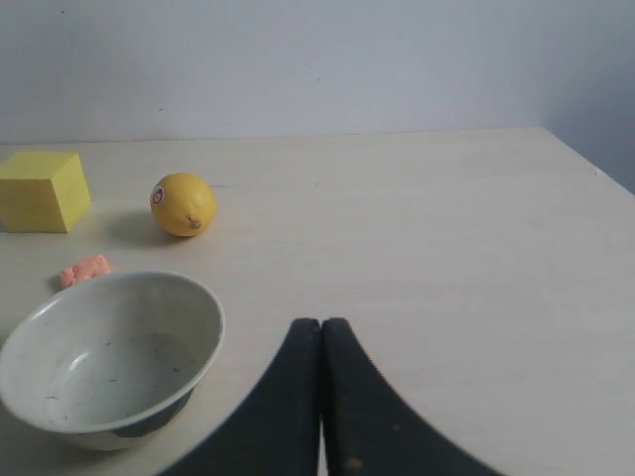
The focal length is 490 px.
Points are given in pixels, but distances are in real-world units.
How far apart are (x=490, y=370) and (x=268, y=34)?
1.567 feet

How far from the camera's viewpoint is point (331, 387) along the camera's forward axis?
88mm

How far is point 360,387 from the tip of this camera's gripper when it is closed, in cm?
3.6

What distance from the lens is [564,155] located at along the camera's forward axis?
0.647 meters

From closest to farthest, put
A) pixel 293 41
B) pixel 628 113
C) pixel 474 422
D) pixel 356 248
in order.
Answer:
pixel 474 422 → pixel 356 248 → pixel 293 41 → pixel 628 113

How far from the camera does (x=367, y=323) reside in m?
0.376

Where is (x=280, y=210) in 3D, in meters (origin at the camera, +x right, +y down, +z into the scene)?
(-0.038, -0.010, 0.526)

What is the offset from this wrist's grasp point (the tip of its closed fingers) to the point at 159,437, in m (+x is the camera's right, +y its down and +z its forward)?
(-0.094, 0.095, 0.171)

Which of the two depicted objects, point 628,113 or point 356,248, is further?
point 628,113

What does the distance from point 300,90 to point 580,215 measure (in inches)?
14.81

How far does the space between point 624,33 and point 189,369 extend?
0.695 metres

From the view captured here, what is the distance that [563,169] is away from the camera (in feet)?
2.005

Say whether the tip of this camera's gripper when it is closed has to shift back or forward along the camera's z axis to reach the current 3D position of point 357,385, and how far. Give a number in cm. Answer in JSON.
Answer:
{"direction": "back", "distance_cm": 3.4}

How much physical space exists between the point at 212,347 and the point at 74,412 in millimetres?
91

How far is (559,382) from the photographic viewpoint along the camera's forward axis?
0.329 metres

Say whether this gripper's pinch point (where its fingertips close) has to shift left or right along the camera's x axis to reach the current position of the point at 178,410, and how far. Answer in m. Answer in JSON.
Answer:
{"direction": "left", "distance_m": 0.078}

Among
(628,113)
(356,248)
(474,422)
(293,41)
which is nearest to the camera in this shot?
(474,422)

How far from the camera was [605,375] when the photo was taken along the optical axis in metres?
0.335

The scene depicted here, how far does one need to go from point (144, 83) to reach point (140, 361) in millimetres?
427

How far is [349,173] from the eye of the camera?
604 mm

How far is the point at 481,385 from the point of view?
32.7 centimetres

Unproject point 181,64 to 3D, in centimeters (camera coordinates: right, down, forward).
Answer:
(-17.4, -20.0, 63.5)

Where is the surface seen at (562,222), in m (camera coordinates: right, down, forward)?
(0.252, 0.003, 0.504)

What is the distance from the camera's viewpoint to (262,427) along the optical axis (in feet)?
0.236

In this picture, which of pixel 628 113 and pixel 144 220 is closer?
pixel 144 220

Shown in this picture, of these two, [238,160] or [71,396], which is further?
[238,160]

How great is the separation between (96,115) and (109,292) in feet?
1.332
